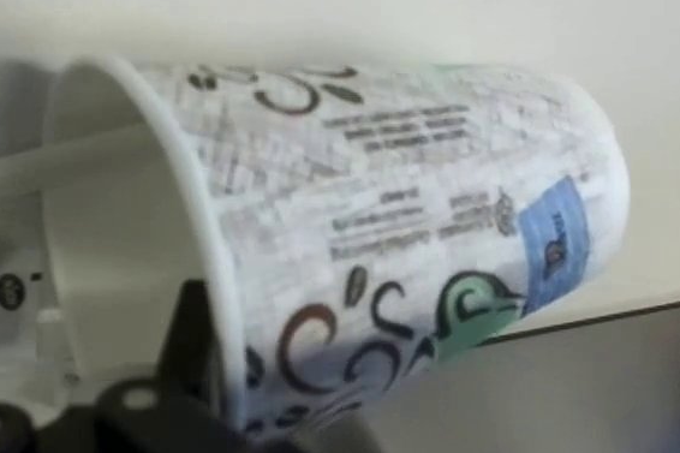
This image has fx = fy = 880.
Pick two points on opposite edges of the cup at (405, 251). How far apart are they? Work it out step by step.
Actual span ≈ 12.6 cm
Endpoints: (47, 245), (610, 256)
Span in pixels = √((610 − 47)² + (256 − 245)²) = 563 px
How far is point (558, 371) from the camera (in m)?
0.318
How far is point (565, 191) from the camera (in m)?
0.170
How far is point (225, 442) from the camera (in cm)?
10.5
